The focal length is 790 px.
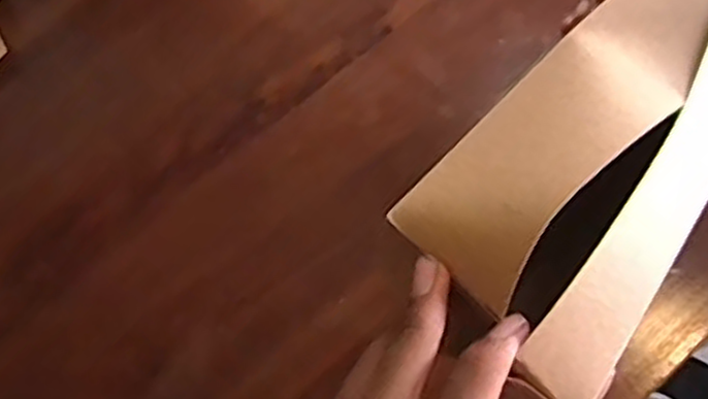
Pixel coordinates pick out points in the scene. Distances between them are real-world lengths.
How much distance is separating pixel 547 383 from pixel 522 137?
3.10 inches

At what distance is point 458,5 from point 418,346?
29.3cm

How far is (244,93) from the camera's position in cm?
47.4

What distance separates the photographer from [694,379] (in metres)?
0.466

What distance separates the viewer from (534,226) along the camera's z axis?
240 mm

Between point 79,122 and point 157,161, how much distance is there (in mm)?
53

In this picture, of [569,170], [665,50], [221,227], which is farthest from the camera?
[221,227]

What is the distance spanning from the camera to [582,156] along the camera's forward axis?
24.5cm

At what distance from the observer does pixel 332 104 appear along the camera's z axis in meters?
0.469

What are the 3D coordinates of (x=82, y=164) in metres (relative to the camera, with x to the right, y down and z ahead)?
(-0.158, -0.020, 0.467)

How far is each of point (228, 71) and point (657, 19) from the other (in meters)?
0.270

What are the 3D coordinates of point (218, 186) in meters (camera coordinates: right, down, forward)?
(-0.078, -0.008, 0.462)

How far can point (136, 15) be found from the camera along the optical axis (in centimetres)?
49.4

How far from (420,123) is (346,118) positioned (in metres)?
0.044

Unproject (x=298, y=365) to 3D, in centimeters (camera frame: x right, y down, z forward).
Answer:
(-3.1, 9.4, 44.6)

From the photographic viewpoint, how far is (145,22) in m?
0.493

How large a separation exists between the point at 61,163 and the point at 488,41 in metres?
0.262

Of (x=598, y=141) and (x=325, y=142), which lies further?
(x=325, y=142)

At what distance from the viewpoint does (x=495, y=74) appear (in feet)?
1.534

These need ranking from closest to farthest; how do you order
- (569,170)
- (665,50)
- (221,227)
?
(569,170) < (665,50) < (221,227)

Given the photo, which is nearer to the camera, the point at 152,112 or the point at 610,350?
the point at 610,350

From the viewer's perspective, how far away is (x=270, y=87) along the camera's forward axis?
1.553ft
